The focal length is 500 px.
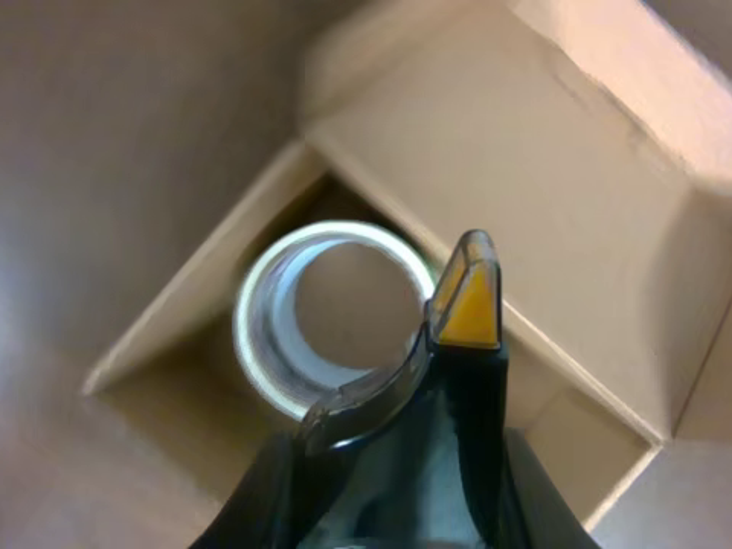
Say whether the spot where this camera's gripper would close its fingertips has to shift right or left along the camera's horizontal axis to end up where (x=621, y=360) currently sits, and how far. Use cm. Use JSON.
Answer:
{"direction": "right", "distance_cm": 10.5}

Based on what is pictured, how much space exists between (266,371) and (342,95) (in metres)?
0.129

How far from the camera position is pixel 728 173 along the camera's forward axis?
241 mm

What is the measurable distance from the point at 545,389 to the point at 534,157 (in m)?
0.140

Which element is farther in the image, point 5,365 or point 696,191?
point 5,365

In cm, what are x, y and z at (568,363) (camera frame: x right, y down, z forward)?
(8.5, 3.7, 20.2)

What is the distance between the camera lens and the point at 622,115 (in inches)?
10.20

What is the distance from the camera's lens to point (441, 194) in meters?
0.214

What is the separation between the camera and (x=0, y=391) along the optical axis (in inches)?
12.20

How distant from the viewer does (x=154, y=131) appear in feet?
0.992

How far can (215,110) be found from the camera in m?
0.300

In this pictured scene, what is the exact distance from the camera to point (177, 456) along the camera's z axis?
30.3cm

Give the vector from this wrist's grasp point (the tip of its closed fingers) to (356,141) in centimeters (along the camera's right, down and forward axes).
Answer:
(-1.0, -9.1, 11.5)

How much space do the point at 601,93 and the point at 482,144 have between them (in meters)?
0.089

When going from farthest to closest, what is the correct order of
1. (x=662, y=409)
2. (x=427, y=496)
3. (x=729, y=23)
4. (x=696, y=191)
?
(x=729, y=23) → (x=696, y=191) → (x=662, y=409) → (x=427, y=496)

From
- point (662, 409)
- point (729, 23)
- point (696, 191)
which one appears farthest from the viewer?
point (729, 23)

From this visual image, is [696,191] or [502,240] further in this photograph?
[696,191]

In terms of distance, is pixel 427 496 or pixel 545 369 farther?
pixel 545 369

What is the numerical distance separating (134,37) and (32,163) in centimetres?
9.7

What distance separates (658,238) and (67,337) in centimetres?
33.5

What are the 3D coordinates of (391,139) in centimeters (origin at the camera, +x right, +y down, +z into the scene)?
(1.1, -5.9, 21.5)

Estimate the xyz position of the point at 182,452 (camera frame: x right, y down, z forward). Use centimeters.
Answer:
(-10.9, 10.6, 30.3)

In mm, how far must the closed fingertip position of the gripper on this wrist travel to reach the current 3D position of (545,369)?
221

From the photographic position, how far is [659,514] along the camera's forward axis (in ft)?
0.944

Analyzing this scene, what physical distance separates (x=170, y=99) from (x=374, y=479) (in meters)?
0.291

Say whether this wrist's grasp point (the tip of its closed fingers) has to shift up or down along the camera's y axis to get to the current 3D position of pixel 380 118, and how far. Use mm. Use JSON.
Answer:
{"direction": "up", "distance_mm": 103}

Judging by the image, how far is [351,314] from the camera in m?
0.297
